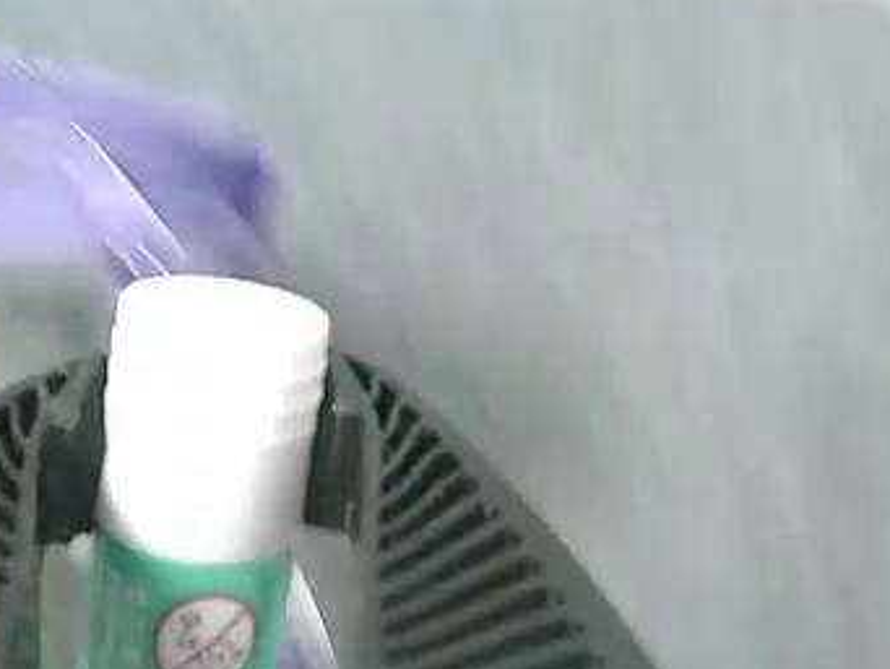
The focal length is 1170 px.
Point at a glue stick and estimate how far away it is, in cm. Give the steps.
Position in the image: (217, 360)
Opposite edges: (97, 537), (291, 561)
Apparent span = √((291 − 97)² + (561 − 537)²) = 195 px
Actual span ≈ 2.0 cm
Depth = focal length × actual span ÷ apparent span = 1170 × 2.0 ÷ 195 = 12.0 cm
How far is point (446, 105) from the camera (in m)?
0.429
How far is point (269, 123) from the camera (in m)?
0.425
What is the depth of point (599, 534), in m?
0.328
